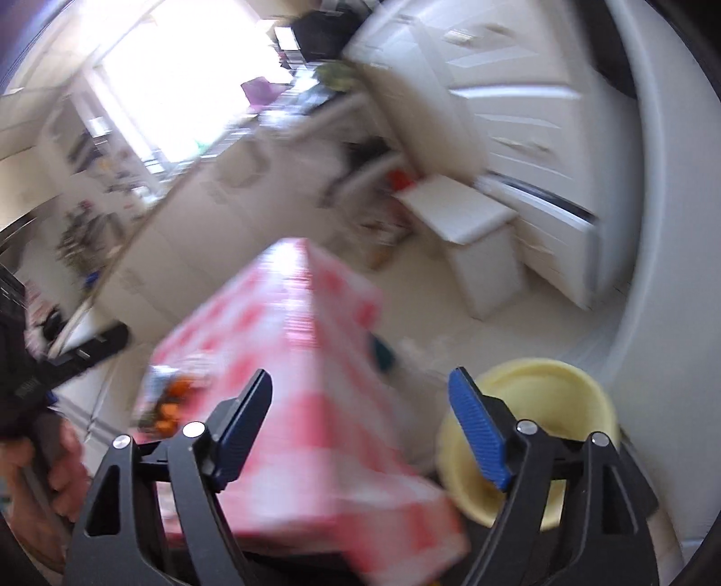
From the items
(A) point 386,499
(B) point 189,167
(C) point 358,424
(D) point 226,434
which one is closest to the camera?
(D) point 226,434

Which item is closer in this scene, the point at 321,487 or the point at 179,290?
the point at 321,487

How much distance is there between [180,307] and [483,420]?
5.355 feet

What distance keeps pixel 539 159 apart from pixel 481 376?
49.4 cm

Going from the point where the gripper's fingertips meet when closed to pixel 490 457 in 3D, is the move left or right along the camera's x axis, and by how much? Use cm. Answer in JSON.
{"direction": "right", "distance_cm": 3.8}

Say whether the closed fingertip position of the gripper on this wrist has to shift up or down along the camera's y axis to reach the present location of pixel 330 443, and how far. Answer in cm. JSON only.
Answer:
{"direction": "down", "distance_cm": 7.7}

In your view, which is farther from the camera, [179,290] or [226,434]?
[179,290]

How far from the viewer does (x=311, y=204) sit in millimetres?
1189

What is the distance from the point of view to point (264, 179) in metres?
1.081

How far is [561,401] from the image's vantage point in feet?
1.011

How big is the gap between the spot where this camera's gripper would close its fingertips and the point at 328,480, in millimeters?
103

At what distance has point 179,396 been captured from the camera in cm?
36.2

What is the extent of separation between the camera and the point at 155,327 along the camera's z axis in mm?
1339

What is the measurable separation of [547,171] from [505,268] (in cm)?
29.4

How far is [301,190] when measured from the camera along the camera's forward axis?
101.5 cm

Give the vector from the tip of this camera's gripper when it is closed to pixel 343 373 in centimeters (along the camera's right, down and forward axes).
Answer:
(-2.2, 5.0, 20.2)

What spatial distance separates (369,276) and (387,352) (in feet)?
1.417

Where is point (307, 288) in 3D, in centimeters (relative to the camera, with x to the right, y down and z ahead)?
(-7.4, -1.9, 38.3)

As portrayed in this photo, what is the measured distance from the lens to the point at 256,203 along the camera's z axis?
3.726 ft

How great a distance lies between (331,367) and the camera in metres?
0.303

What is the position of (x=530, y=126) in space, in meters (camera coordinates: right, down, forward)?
(0.295, -0.305, 0.341)

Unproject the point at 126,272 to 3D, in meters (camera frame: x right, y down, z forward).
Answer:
(-1.279, -0.165, 1.108)

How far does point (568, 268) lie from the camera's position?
44.1 centimetres

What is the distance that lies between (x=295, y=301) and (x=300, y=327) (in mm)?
59

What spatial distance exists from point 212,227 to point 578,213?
135.8 centimetres

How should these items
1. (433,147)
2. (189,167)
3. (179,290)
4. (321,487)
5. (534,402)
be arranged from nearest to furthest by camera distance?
(321,487) < (534,402) < (433,147) < (189,167) < (179,290)

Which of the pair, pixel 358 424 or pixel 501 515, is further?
pixel 358 424
